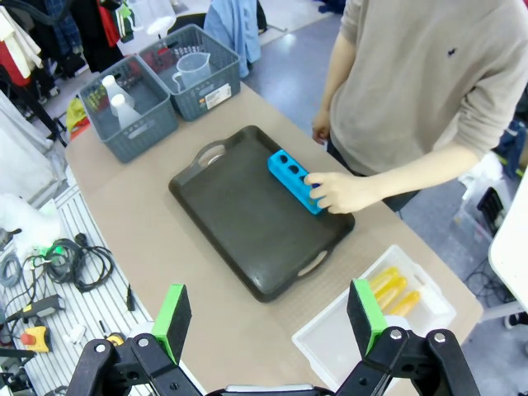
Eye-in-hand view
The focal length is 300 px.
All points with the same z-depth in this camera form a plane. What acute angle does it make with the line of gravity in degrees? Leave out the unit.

64

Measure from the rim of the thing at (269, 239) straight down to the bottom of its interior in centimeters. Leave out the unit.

2.2

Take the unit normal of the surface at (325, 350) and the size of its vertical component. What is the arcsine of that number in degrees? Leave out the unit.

88

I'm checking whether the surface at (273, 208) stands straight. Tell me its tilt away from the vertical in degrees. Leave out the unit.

90

